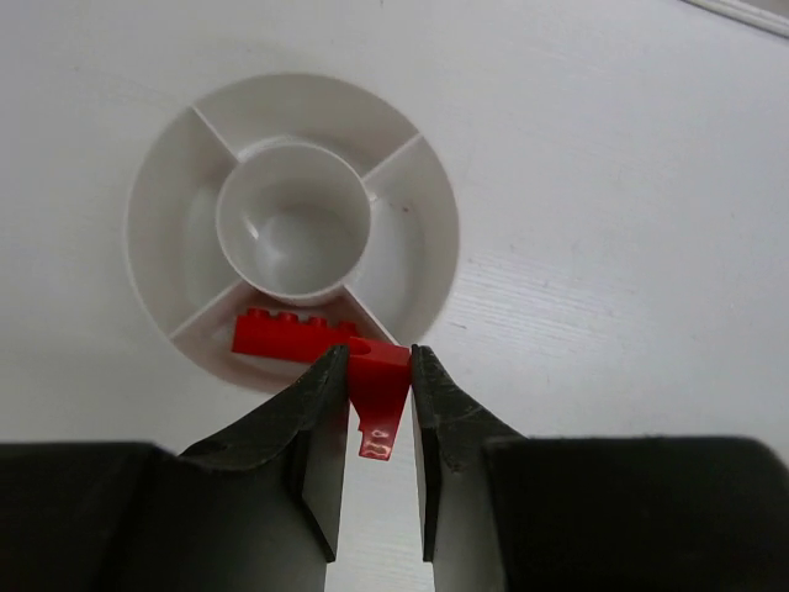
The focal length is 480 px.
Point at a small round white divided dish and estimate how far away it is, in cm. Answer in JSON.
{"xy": [289, 194], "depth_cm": 24.7}
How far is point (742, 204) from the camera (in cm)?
35.5
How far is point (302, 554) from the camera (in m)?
0.08
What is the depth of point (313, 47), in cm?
31.6
